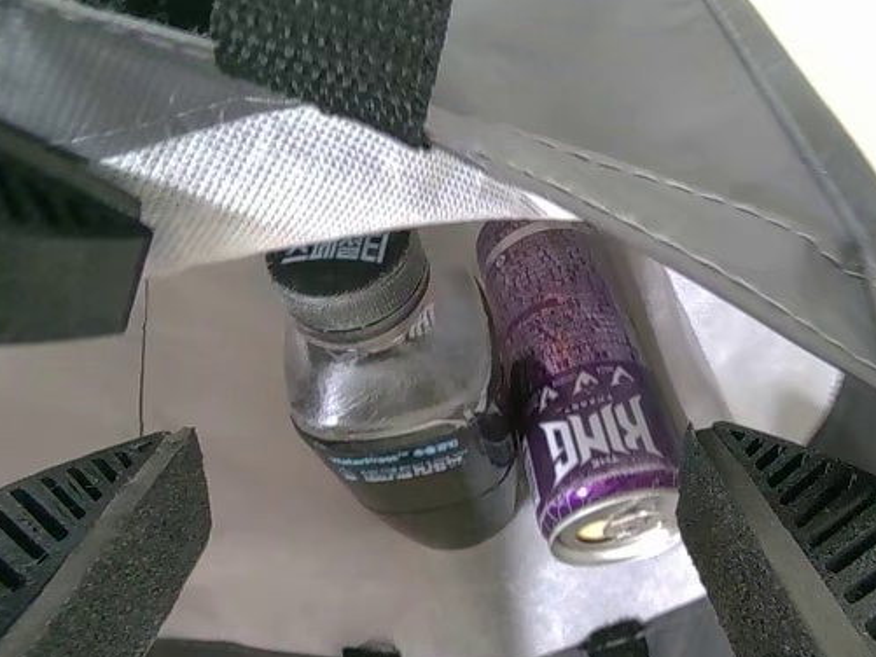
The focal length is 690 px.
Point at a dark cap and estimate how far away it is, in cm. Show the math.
Location: (345, 283)
Edges: (288, 301), (427, 275)
Apparent size = sqrt((427 - 288)^2 + (301 - 275)^2) = 141 px
Actual size: about 3.9 cm
Distance = focal length * actual size / apparent size = 690 * 3.9 / 141 = 19.1 cm
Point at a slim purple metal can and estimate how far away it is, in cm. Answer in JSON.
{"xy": [586, 383], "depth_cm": 24.6}
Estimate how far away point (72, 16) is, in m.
0.094
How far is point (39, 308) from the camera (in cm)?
10.0
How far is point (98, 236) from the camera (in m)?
0.098
